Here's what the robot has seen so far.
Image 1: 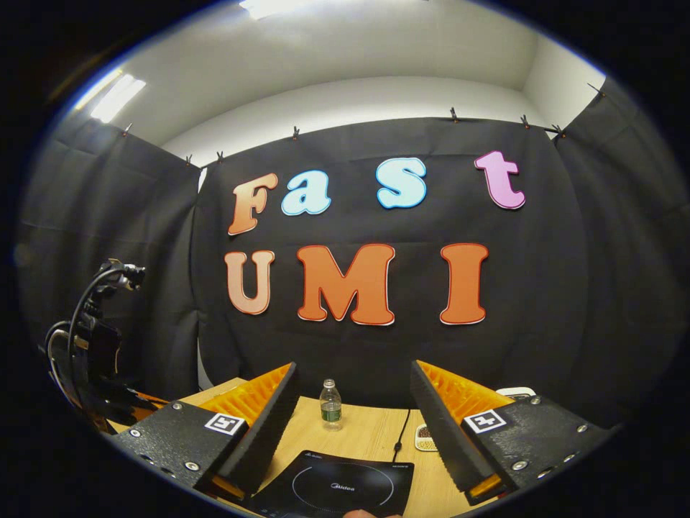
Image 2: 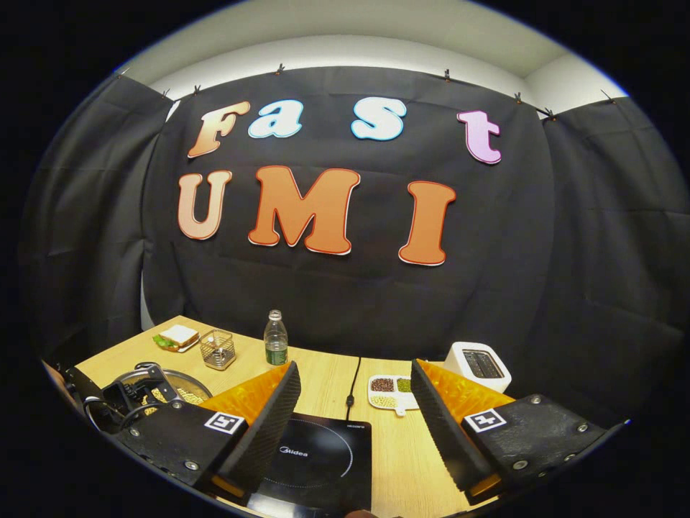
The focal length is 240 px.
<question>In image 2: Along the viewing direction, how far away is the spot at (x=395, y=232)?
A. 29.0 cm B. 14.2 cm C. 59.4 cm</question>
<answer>C</answer>
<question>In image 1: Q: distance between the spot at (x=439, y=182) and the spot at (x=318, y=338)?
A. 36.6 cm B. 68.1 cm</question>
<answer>B</answer>
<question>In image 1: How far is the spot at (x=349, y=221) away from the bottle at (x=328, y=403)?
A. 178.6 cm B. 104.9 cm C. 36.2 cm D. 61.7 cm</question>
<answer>D</answer>
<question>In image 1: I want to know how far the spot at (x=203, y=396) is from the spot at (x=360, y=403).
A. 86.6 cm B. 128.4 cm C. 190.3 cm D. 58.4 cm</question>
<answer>D</answer>
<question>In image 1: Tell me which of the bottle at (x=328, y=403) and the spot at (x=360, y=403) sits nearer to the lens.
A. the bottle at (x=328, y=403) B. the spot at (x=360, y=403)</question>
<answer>A</answer>
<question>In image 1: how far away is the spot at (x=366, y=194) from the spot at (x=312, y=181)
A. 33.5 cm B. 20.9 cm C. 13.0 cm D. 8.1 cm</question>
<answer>B</answer>
